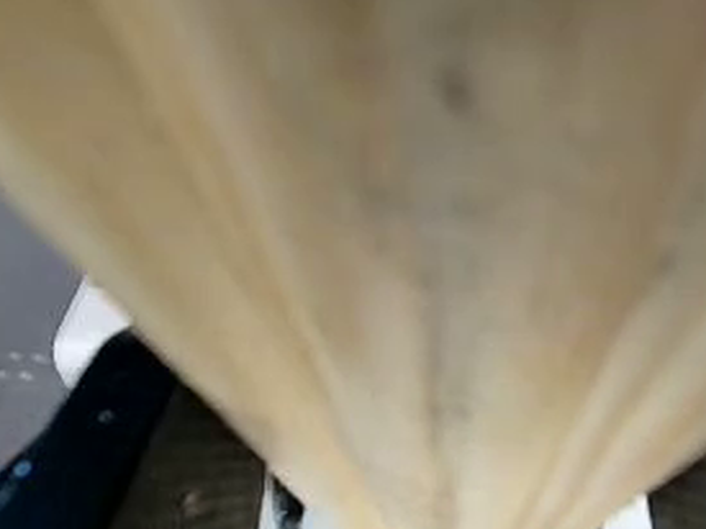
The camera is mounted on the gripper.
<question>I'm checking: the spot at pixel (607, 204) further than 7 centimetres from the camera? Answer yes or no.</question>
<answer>No</answer>
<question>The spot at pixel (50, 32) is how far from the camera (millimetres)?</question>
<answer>It's about 47 millimetres away.</answer>
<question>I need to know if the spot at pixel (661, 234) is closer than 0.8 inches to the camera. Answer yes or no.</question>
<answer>No</answer>
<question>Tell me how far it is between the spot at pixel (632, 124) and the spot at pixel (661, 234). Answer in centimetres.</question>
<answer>It comes to 0.8 centimetres.</answer>
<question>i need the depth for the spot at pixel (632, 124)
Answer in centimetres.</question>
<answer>Estimated at 4.1 centimetres.</answer>
